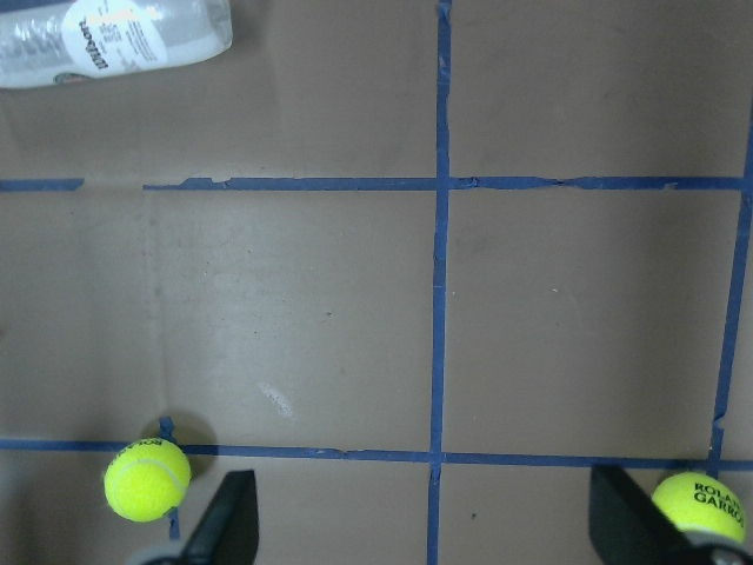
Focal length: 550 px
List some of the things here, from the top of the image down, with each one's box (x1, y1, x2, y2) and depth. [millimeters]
- clear plastic bottle: [0, 0, 233, 88], 393 mm
- yellow tennis ball: [104, 438, 191, 523], 448 mm
- yellow tennis ball: [652, 472, 746, 544], 420 mm

